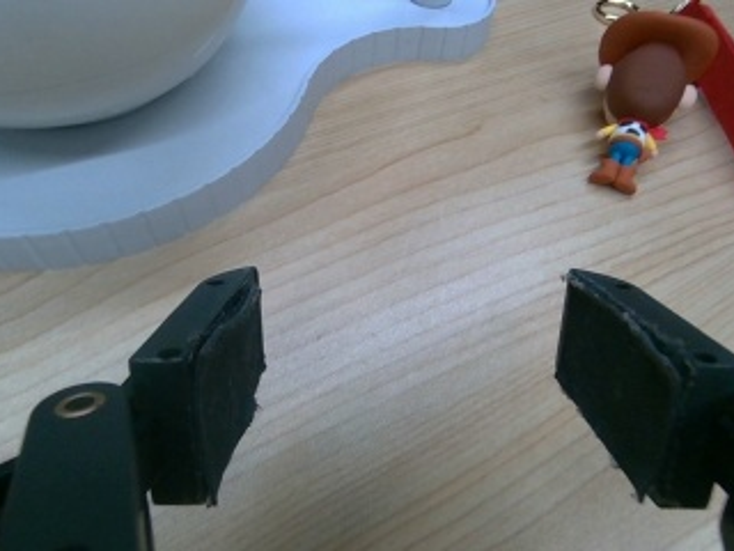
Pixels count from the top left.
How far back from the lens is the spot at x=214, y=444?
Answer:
Approximately 7.2 cm
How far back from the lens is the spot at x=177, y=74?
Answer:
Approximately 14.5 cm
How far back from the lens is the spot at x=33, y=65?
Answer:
Approximately 11.5 cm
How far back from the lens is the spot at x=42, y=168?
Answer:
Approximately 14.9 cm
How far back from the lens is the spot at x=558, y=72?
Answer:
Approximately 21.7 cm
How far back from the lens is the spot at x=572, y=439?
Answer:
Approximately 13.0 cm
